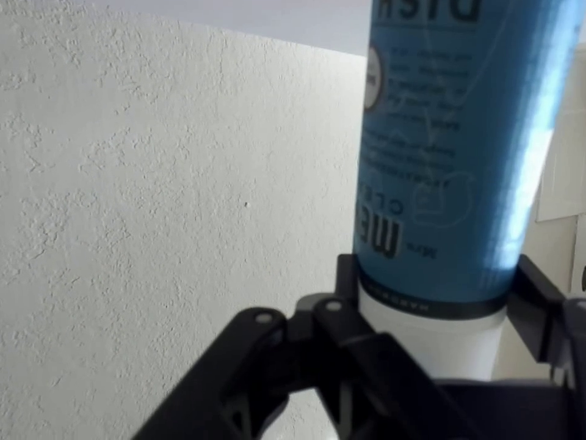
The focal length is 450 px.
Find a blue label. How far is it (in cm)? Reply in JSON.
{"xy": [469, 58], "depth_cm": 10.0}
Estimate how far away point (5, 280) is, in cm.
38.6
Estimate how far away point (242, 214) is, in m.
0.524
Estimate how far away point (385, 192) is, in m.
0.122
